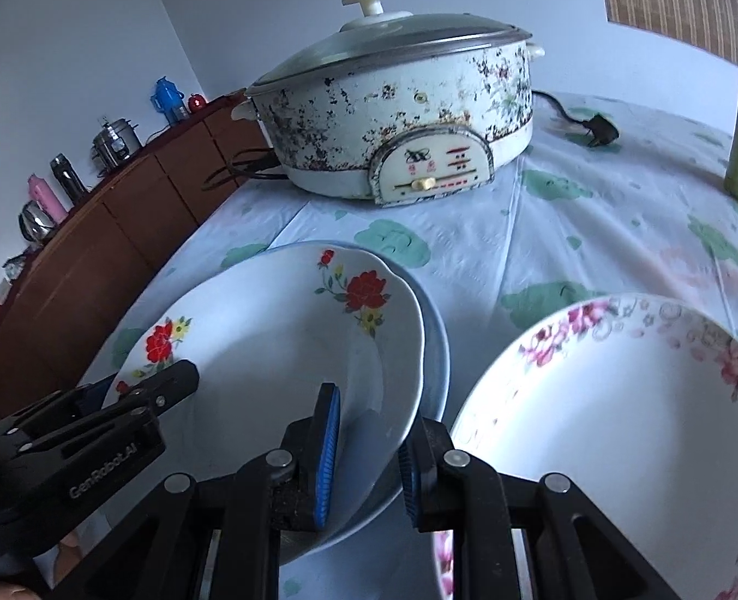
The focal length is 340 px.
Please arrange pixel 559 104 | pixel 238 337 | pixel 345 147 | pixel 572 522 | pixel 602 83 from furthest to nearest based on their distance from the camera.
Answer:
1. pixel 602 83
2. pixel 559 104
3. pixel 345 147
4. pixel 238 337
5. pixel 572 522

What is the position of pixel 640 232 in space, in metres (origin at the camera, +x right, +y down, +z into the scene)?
(0.196, -0.050, 0.180)

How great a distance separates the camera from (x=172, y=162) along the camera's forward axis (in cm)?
153.8

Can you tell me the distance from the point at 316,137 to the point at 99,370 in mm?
278

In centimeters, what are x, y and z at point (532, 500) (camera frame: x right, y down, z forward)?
(3.9, 4.7, 6.2)

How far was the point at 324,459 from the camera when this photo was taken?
80 mm

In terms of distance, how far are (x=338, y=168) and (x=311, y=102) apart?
0.06 metres

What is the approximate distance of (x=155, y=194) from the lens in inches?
58.89

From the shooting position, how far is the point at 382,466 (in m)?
0.09

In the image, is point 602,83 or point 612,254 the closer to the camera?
point 612,254

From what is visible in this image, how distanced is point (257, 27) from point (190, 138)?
0.80 meters

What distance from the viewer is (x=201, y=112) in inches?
64.61

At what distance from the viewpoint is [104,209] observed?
124.5 centimetres

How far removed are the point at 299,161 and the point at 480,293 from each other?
0.19 metres

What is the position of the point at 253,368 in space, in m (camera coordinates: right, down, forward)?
(-0.064, 0.038, 0.176)

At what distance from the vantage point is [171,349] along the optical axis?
0.584ft

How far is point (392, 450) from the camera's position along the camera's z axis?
0.09 m

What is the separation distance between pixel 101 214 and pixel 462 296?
1788mm

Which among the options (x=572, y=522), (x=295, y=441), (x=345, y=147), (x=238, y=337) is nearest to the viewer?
(x=572, y=522)

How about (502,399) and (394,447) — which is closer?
(394,447)

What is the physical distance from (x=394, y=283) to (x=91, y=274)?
70.26 inches

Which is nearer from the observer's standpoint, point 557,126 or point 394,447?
point 394,447

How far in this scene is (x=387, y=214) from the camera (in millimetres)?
257
